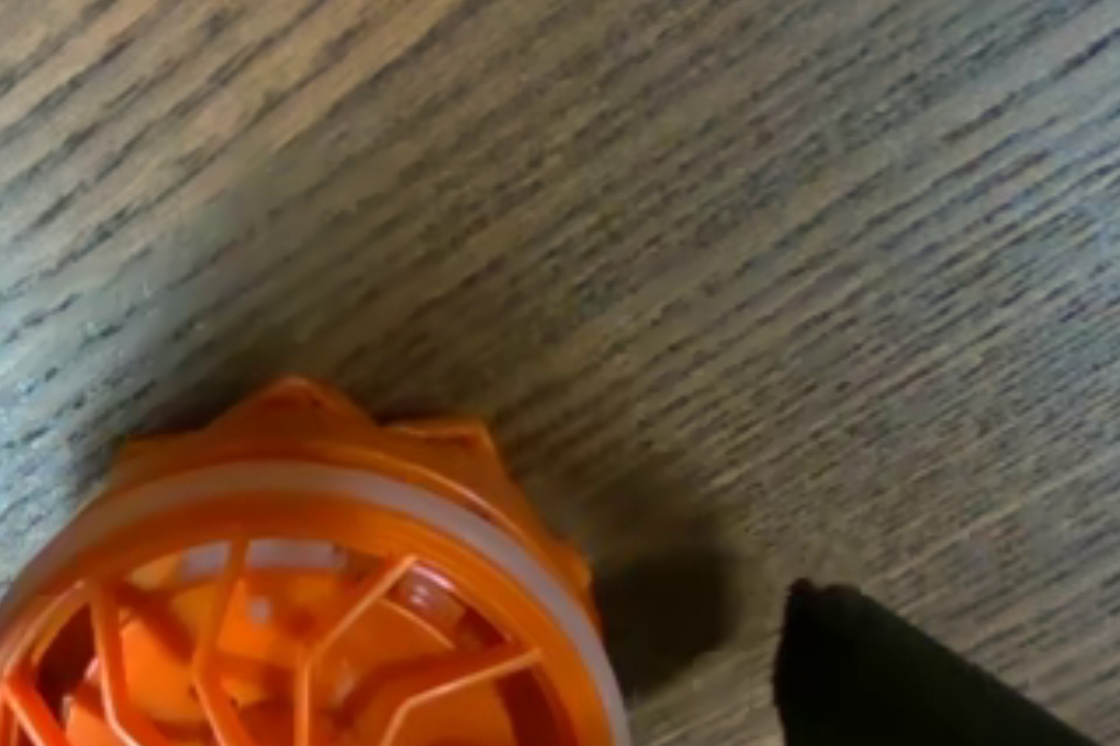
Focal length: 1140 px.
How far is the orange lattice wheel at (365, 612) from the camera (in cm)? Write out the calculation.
True size ≈ 4.4 cm
Edges: (1, 612), (589, 612)
Size in the image = 589 - 1 = 588 px
Distance from the camera = focal length × true size / size in the image = 1140 × 4.4 / 588 = 8.5 cm
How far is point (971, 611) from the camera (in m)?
0.10
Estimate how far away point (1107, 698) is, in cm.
10.4
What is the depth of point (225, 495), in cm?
8.3
